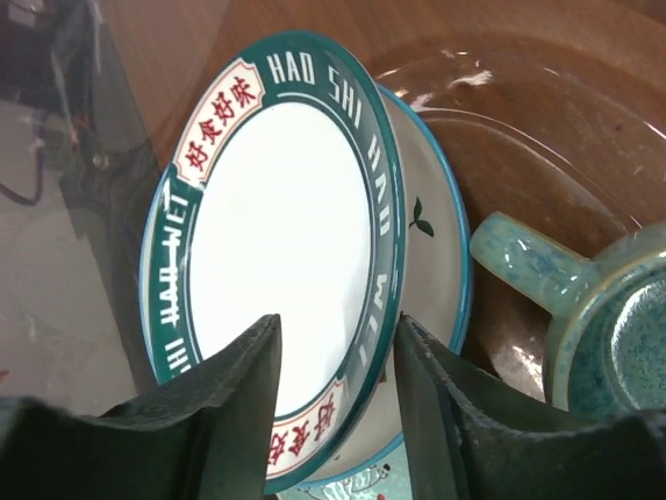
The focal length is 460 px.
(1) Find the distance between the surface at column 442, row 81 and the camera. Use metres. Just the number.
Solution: 0.238
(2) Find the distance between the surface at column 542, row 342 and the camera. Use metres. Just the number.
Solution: 0.211
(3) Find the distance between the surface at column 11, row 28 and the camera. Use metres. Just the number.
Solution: 0.348
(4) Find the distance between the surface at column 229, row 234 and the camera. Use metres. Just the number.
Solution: 0.252
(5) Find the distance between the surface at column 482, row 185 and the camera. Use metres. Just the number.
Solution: 0.227
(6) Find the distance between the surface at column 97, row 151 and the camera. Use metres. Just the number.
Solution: 0.418
